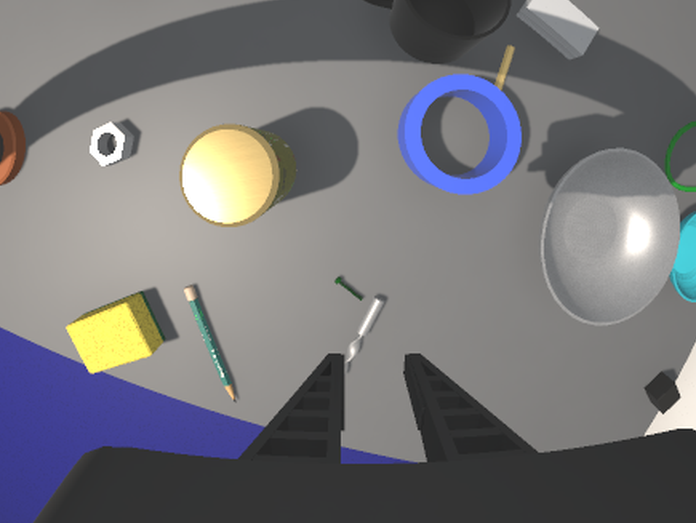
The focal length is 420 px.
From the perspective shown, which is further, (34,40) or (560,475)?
(34,40)

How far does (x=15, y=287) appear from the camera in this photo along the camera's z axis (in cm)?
41.7

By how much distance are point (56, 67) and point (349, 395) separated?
1.616ft

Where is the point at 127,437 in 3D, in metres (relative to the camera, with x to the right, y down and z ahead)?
(-0.734, 0.579, 1.189)

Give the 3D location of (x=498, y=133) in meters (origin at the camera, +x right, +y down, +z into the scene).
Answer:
(0.135, -0.116, 0.354)

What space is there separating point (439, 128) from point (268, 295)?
0.233 metres

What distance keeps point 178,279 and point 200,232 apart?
57mm

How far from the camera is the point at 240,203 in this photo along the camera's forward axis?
28.6 centimetres

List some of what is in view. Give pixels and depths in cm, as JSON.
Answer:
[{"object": "pencil", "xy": [208, 339], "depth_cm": 42.2}, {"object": "can", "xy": [236, 173], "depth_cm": 28.1}, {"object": "nut", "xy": [103, 139], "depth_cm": 36.7}, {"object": "bowl", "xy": [608, 235], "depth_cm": 40.0}, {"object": "mug", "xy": [444, 0], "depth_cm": 34.2}]

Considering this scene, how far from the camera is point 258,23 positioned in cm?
35.1

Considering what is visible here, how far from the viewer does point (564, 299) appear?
0.380 meters

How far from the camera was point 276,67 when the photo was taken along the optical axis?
14.30 inches

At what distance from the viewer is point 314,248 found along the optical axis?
1.338 feet

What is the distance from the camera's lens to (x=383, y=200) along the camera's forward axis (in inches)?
15.59

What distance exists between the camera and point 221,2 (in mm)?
344

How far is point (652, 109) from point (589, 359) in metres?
0.299
